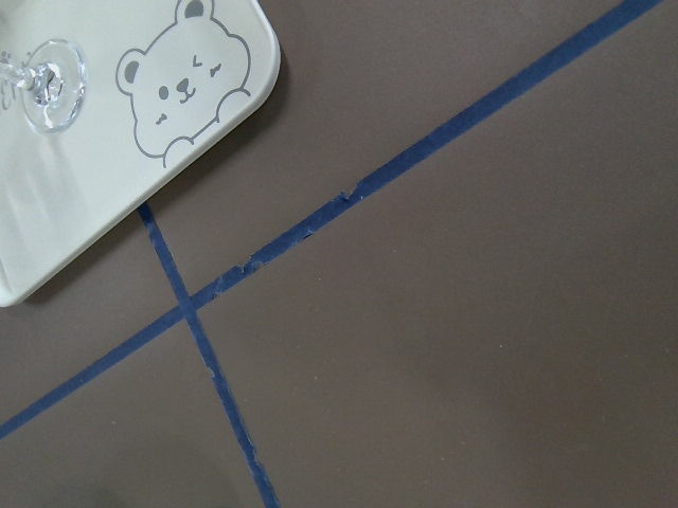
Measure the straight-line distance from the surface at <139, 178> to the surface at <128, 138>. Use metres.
~0.03 metres
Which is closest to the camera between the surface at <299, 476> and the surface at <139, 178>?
The surface at <299, 476>
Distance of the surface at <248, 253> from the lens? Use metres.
~0.30 metres
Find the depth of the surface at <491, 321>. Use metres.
~0.24 metres
